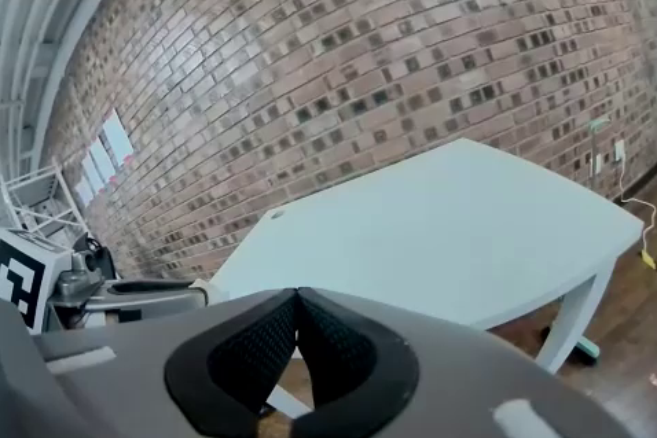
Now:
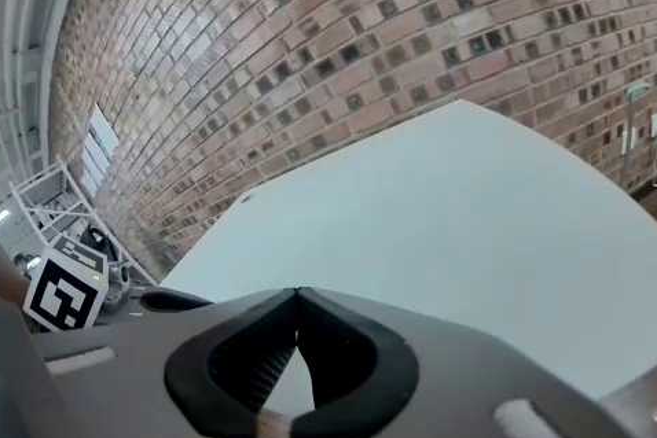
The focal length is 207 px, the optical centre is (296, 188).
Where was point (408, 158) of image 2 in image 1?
[434, 179]
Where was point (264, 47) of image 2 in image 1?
[308, 83]
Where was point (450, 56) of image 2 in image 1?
[455, 105]
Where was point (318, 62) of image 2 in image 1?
[353, 101]
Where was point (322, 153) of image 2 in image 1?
[347, 178]
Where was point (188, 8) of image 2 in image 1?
[239, 36]
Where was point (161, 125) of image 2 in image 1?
[188, 140]
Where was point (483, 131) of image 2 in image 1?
[485, 160]
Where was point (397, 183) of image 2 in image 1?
[432, 195]
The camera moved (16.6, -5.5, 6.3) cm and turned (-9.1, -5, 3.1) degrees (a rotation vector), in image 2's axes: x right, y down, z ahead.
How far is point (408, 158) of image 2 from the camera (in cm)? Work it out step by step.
In image 1: (434, 179)
Lens distortion: too large to triangulate
Depth ≈ 34.4 cm
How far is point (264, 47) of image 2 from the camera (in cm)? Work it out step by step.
In image 1: (308, 83)
Lens distortion: too large to triangulate
Depth ≈ 53.1 cm
